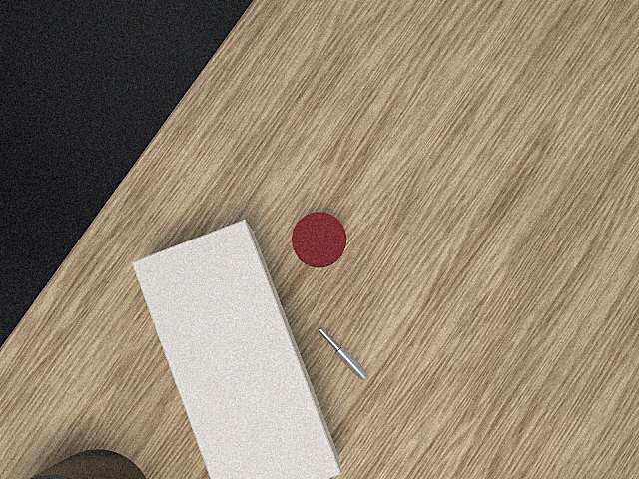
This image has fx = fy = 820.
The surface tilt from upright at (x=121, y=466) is 0 degrees.
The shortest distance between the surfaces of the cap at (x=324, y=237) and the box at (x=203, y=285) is 20 mm.
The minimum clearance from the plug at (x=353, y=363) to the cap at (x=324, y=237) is 38 mm.
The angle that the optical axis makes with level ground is 84 degrees.
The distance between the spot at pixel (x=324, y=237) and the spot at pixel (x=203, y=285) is 93 mm.
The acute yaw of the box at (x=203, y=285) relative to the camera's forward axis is 22 degrees.
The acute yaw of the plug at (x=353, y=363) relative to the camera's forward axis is 44 degrees.
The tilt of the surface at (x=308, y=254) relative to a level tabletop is 1 degree.
